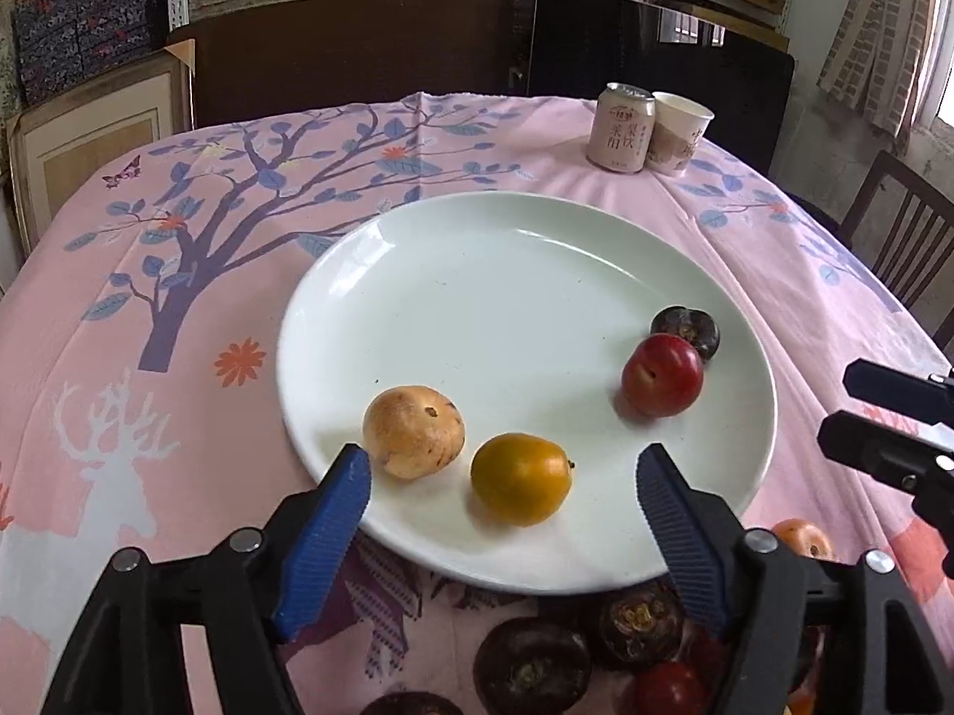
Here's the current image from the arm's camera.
Q1. Which one is closer up, the orange citrus or the white plate?
A1. orange citrus

Q2. Tell me the distance from the viewpoint to the tan round fruit. Use inches. Digits only.
A2. 6.3

Q3. How much is the width of the tan round fruit? Use inches. Digits only.
A3. 1.6

